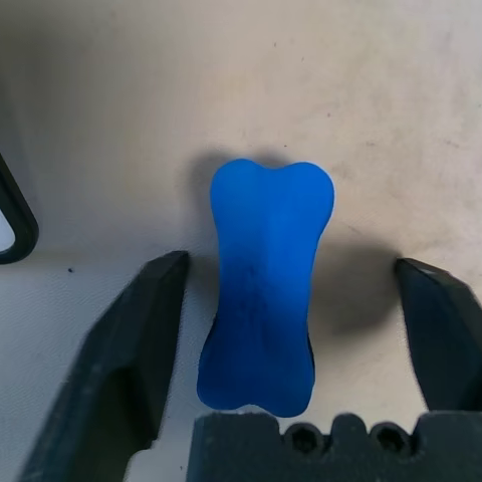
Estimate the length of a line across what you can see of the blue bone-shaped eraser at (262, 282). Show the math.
Actual span ≈ 6.8 cm
Edge pixels: (249, 403), (275, 168)
Span in pixels = √((275 − 249)² + (403 − 168)²) = 236 px
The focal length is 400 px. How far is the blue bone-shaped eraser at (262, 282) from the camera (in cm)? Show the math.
Depth = focal length × actual span / span in pixels = 400 × 6.8 / 236 = 11.5 cm
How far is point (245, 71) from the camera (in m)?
0.120
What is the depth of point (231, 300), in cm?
11.3
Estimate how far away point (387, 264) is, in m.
0.127
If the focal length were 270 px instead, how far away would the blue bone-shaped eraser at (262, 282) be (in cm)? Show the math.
Depth = focal length × actual span / span in pixels = 270 × 6.8 / 236 = 7.8 cm
